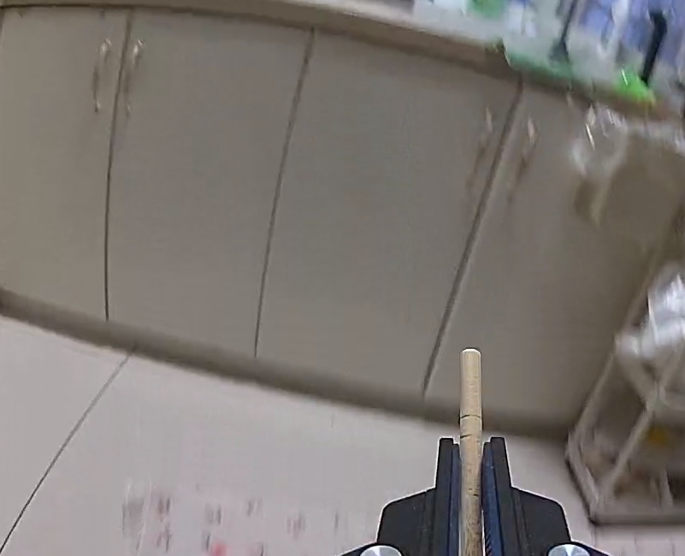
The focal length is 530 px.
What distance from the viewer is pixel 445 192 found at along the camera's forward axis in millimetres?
924

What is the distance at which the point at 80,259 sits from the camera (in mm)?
1100

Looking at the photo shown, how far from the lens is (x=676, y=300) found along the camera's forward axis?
780mm

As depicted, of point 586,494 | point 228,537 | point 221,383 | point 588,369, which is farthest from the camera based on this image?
point 221,383

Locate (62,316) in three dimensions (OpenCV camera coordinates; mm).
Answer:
(-706, 76, 1177)

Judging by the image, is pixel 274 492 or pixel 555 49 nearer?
pixel 274 492

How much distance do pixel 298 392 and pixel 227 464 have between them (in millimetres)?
261

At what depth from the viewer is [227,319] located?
3.608ft

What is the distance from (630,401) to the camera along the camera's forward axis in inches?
36.52

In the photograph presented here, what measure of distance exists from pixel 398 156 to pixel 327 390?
52.6 cm

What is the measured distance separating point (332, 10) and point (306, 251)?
447 millimetres

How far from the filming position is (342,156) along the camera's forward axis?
927 millimetres

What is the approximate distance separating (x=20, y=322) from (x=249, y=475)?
0.763m

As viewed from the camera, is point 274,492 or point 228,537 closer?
point 228,537

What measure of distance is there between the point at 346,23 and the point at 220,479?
83.3 centimetres

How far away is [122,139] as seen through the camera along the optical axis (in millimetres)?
970

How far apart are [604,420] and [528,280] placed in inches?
13.64

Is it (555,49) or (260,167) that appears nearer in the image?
(260,167)

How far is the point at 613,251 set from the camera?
911 mm

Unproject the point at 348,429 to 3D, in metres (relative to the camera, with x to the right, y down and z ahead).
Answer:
(0.006, 0.318, 1.085)

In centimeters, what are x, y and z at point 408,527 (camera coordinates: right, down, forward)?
(1.1, 4.6, 9.0)

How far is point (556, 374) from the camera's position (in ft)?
3.377

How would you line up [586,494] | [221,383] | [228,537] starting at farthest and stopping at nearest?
[221,383]
[586,494]
[228,537]
